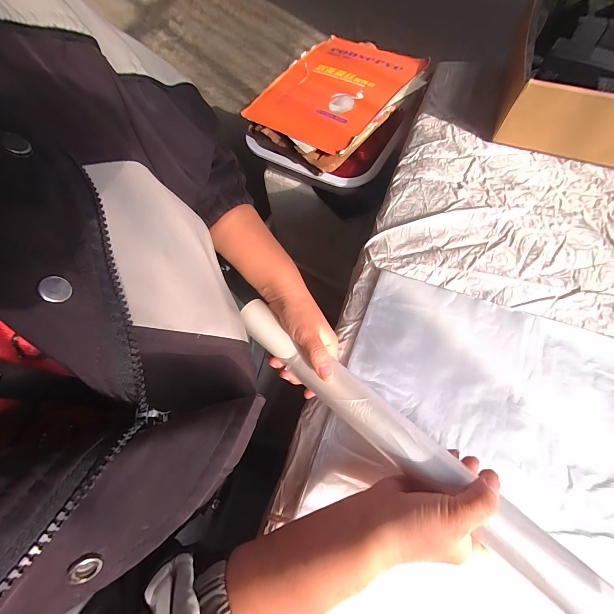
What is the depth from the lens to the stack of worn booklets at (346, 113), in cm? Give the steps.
Opposite edges: (313, 167), (428, 58)
Real size across the view ≈ 31.8 cm
Size in pixels = √((428 − 313)² + (167 − 58)²) = 158 px
Focal length ≈ 300 px
Depth = focal length × real size ÷ size in pixels = 300 × 31.8 ÷ 158 = 60.4 cm
